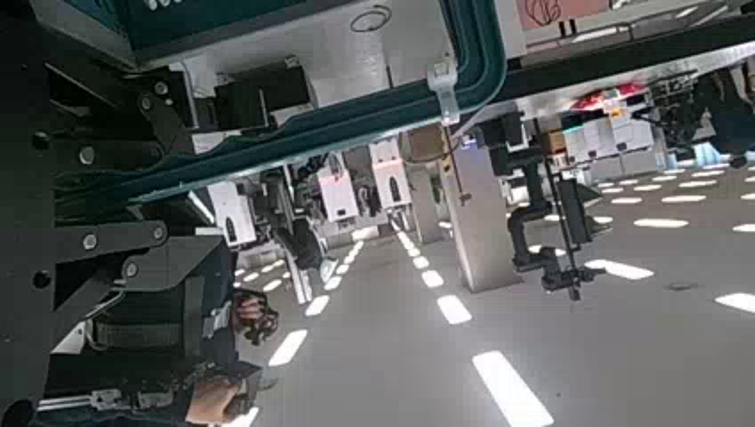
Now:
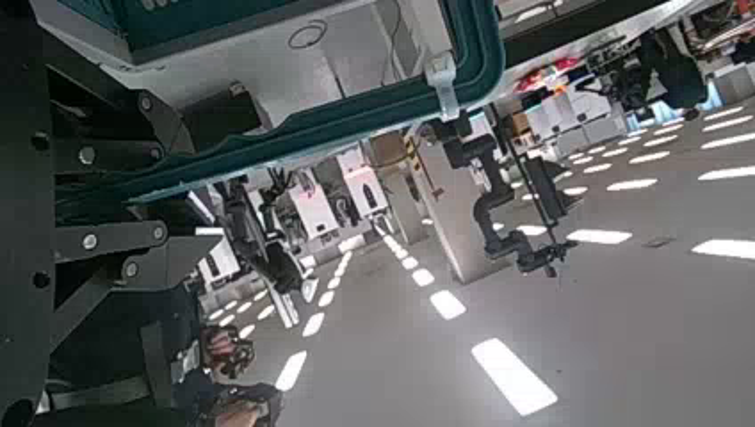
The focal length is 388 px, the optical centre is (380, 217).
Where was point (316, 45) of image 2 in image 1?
[376, 31]
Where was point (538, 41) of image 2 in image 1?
[609, 62]
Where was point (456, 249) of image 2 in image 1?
[470, 257]
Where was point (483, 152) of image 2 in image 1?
[528, 163]
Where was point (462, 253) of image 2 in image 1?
[475, 261]
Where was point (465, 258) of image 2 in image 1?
[478, 267]
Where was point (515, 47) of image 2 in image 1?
[579, 64]
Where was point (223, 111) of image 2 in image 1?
[274, 82]
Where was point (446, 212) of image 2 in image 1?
[468, 218]
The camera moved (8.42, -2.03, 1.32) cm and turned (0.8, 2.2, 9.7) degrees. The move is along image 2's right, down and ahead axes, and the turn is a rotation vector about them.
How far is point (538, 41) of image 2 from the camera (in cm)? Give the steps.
Match in image 1: (609, 62)
Lens distortion: small
With the camera's turn undone = (609, 62) rotated by (-0.8, -2.2, -9.7) degrees = (560, 37)
Shift in x = 560 - 538 = 22 px
Pixels from centre = 560 - 380 = 180 px
Depth = (focal length * move right - pixels from centre * move ahead) / shift = (388 * 8.42 - 180 * 1.32) / 22 = (3266.96 - 237.6) / 22 = 3029.36 / 22 = 137.7 cm
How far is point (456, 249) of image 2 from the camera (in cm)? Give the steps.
Match in image 1: (470, 257)
Lens distortion: small
With the camera's turn undone = (470, 257) rotated by (-0.8, -2.2, -9.7) degrees = (460, 248)
Shift in x = 460 - 456 = 4 px, too small to triangulate
Depth by eye ≈ 556.8 cm
